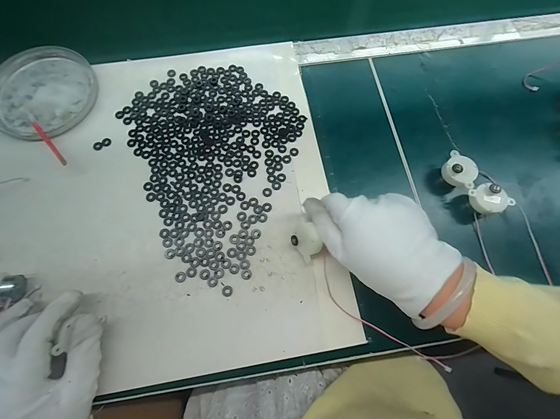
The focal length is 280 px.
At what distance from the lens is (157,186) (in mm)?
307

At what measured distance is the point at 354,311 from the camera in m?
0.28

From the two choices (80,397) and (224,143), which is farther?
(224,143)

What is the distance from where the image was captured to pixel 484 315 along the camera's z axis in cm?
20.8

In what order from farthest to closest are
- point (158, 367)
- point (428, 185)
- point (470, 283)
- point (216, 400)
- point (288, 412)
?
point (216, 400), point (428, 185), point (288, 412), point (158, 367), point (470, 283)

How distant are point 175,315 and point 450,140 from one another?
36.8 cm

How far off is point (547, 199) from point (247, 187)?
34.0cm

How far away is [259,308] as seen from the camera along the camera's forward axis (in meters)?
0.28

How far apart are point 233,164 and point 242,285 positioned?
0.446ft

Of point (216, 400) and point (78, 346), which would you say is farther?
point (216, 400)

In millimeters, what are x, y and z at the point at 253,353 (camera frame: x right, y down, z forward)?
(-26, 136, 268)

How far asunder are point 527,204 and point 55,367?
489 millimetres

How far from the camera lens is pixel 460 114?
13.47 inches

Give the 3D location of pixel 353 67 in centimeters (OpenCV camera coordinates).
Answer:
(9.9, -19.3, 36.3)

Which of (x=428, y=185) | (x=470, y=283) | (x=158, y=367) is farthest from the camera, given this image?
(x=428, y=185)

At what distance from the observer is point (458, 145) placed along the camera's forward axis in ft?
1.09

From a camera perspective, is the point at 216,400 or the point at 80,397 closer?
the point at 80,397

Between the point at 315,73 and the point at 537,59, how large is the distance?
29.8cm

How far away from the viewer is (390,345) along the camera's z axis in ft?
0.90

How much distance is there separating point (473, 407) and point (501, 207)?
0.98m

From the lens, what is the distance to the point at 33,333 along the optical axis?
8.76 inches

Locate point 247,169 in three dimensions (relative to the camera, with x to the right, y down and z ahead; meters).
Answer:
(-0.038, -0.047, 0.318)

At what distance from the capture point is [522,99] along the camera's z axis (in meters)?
0.35
